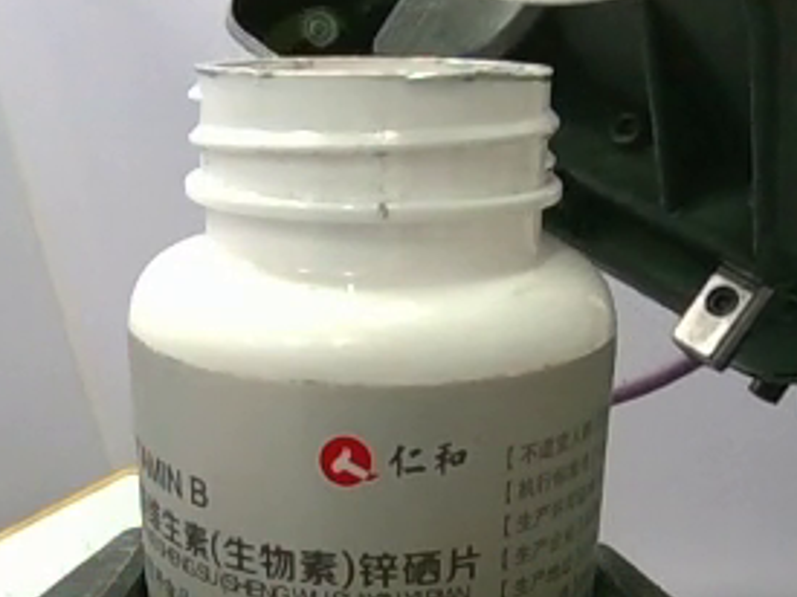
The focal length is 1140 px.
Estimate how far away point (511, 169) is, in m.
0.104
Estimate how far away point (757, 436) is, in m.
0.745
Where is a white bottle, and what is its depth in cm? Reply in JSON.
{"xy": [369, 363], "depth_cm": 9.9}
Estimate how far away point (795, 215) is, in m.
0.180
